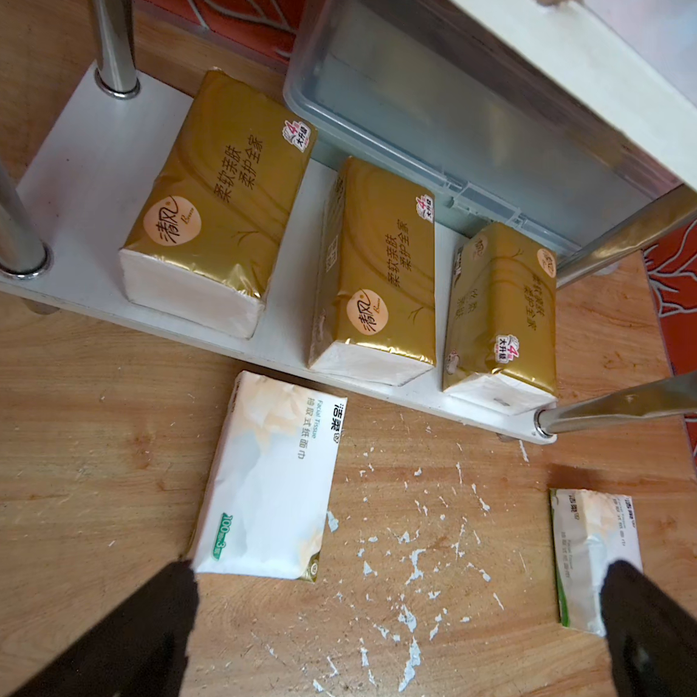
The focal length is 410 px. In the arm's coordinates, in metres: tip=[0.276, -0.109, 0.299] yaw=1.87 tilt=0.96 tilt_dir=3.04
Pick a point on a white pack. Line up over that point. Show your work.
White pack: at (267, 494)
Where the gripper would land: (232, 545)
Offset right in the picture ~ 0.020 m
Offset up in the picture ~ 0.030 m
Picture right, in the arm's axes = (cos(yaw), sin(yaw)) = (cos(1.87), sin(1.87)) = (-0.295, 0.956)
Picture up, in the arm's axes = (-sin(yaw), cos(yaw)) = (-0.956, -0.295)
Move = offset right * picture right + offset up * picture up = 0.020 * (-0.295, 0.956) + 0.030 * (-0.956, -0.295) = (-0.035, 0.010) m
New position = tip + move = (0.276, -0.109) + (-0.035, 0.010) = (0.241, -0.099) m
Length of the move = sqrt((-0.035)**2 + 0.010**2) = 0.036 m
Lined up before the move (within 0.02 m)? 0.036 >= 0.02, so no
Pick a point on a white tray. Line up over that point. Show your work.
White tray: at (84, 186)
Where the gripper would land: (232, 545)
Offset right in the picture ~ -0.133 m
Offset up in the picture ~ 0.223 m
Picture right, in the arm's axes = (cos(yaw), sin(yaw)) = (cos(1.87), sin(1.87)) = (-0.295, 0.956)
Picture up, in the arm's axes = (-sin(yaw), cos(yaw)) = (-0.956, -0.295)
Move = offset right * picture right + offset up * picture up = -0.133 * (-0.295, 0.956) + 0.223 * (-0.956, -0.295) = (-0.174, -0.193) m
New position = tip + move = (0.276, -0.109) + (-0.174, -0.193) = (0.102, -0.302) m
Length of the move = sqrt((-0.174)**2 + (-0.193)**2) = 0.260 m
Lined up before the move (within 0.02 m)? 0.260 >= 0.02, so no
